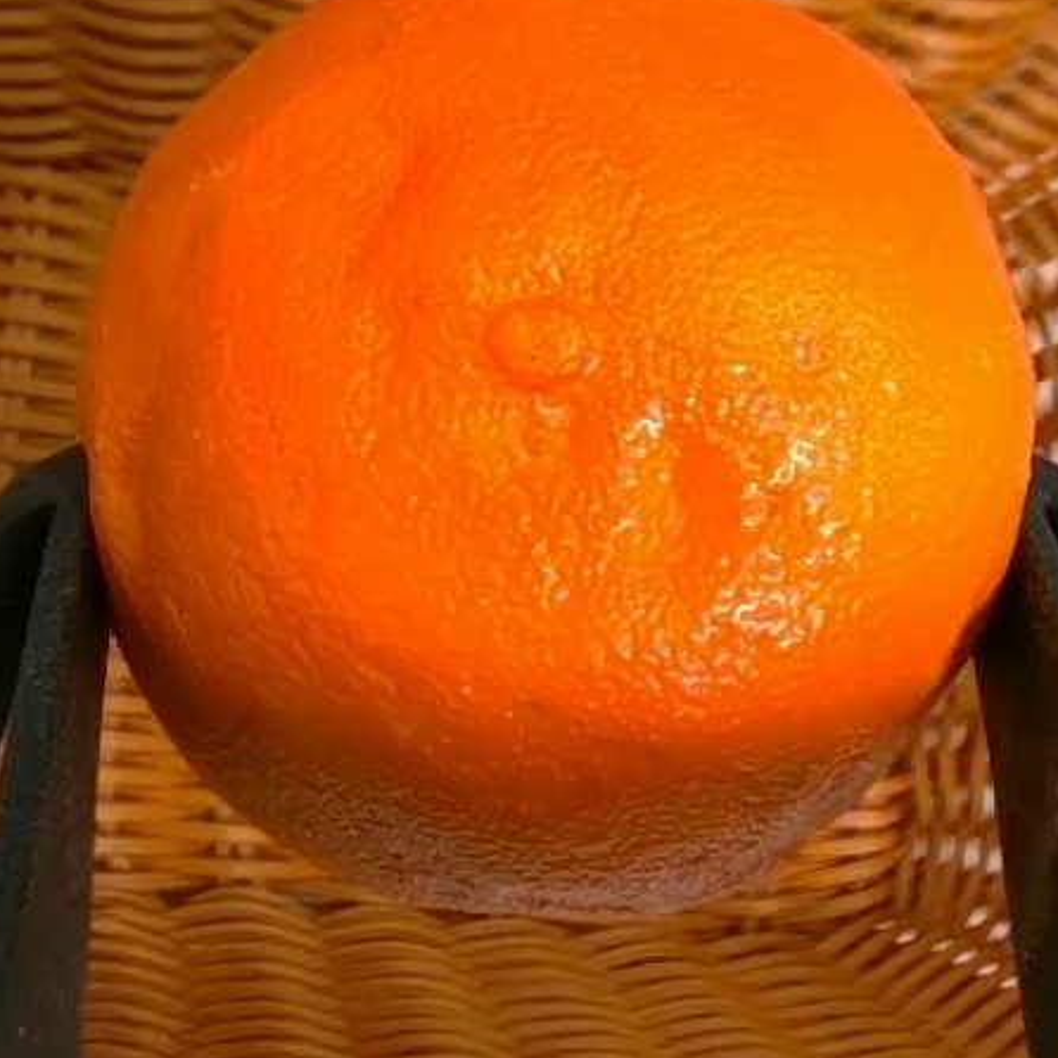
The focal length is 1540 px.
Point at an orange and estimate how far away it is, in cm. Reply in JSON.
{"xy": [563, 366], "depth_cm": 9.5}
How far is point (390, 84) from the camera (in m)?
0.103
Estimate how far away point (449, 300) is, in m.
0.096
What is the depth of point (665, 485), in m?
0.095
